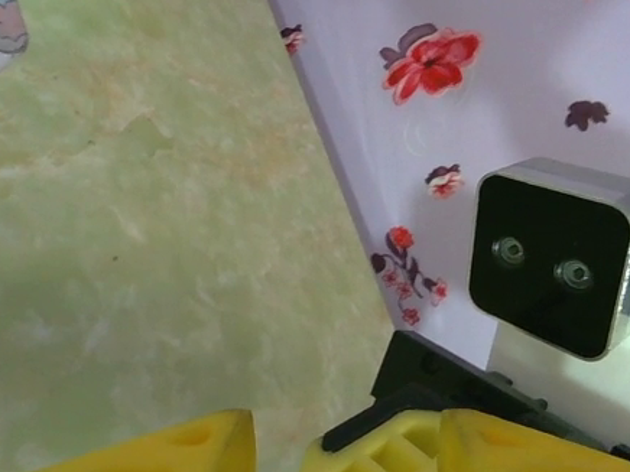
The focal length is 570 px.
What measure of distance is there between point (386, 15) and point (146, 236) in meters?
0.457

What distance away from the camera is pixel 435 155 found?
652mm

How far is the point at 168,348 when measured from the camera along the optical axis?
0.322 meters

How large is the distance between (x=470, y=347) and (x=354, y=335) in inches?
7.64

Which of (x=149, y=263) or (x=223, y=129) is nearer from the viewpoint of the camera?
(x=149, y=263)

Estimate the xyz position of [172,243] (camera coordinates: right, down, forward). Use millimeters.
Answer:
(-89, 4, 359)

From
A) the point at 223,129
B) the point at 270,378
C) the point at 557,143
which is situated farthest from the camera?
the point at 557,143

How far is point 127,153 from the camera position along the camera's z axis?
35.6 cm

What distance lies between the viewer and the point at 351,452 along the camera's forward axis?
0.125 m

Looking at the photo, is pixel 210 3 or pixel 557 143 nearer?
pixel 210 3

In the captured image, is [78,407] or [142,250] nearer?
[78,407]

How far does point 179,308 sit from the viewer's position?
0.343 metres

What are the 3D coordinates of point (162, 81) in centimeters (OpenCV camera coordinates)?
(-11.2, -11.4, 41.9)

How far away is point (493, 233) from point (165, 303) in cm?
23.1

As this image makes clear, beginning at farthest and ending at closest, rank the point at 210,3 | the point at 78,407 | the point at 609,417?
1. the point at 210,3
2. the point at 78,407
3. the point at 609,417

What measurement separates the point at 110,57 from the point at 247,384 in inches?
9.18

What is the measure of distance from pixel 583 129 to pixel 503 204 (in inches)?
19.96

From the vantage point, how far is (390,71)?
670 millimetres

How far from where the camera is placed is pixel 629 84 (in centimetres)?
56.2

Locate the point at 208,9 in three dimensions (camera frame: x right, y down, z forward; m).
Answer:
(-0.099, -0.212, 0.528)

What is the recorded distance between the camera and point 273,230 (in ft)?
1.543

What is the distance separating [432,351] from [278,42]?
1.780 feet

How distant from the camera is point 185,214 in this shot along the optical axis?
38.1cm
